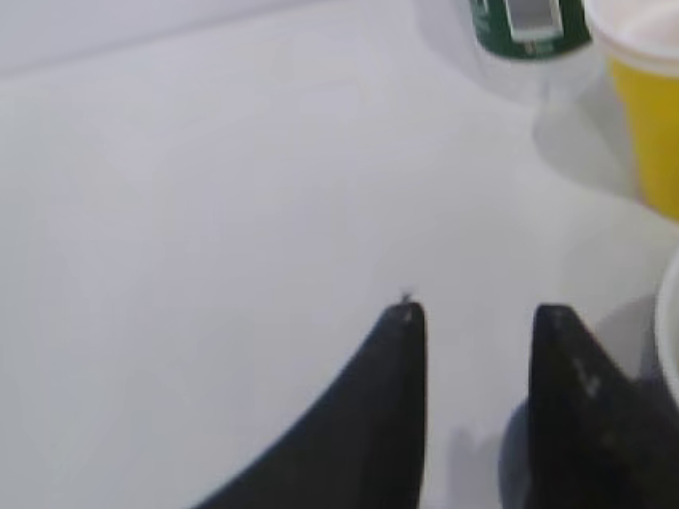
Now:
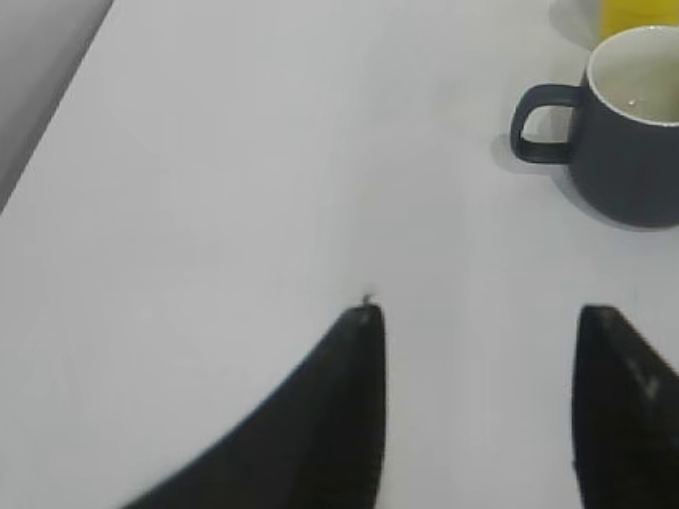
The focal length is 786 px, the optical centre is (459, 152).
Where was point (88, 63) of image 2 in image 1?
out of view
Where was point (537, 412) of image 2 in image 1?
out of view
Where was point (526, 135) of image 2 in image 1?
hidden
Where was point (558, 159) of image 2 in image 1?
hidden
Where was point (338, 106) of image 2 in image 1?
[158, 429]
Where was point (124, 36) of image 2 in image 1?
out of view
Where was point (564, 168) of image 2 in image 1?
out of view
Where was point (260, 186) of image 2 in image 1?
out of view
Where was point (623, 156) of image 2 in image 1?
out of view
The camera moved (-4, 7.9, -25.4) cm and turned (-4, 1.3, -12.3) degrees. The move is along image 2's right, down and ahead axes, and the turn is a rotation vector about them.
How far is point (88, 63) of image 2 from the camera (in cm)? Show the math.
Same point in image 1: out of view, so can't triangulate
Depth ~ 55.1 cm
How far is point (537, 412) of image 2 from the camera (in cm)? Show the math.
Same point in image 1: out of view, so can't triangulate
Depth ~ 36.7 cm
